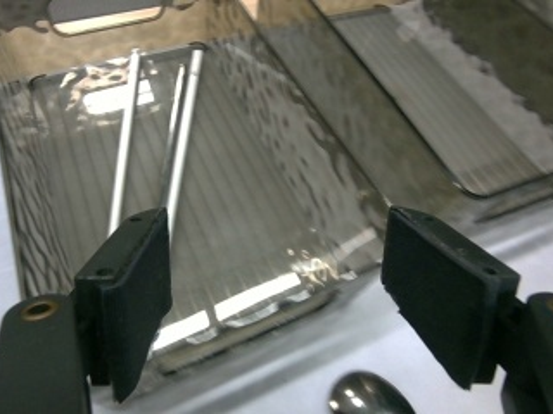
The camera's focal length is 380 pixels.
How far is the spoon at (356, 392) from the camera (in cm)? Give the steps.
True size ~ 3.7 cm
Opposite edges: (330, 392), (400, 392)
Size in the image = 400 - 330 = 70 px
Depth = focal length * true size / size in the image = 380 * 3.7 / 70 = 20.1 cm
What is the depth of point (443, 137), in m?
0.30
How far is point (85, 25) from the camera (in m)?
0.29
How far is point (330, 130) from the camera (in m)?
0.19
